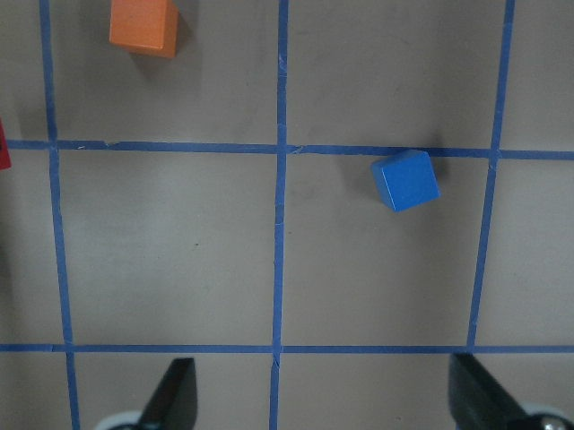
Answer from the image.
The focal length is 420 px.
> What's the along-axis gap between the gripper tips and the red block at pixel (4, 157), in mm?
251
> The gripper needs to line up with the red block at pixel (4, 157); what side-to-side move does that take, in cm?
28.7 to the left
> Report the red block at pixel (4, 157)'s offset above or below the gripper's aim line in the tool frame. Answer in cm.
8.6 up
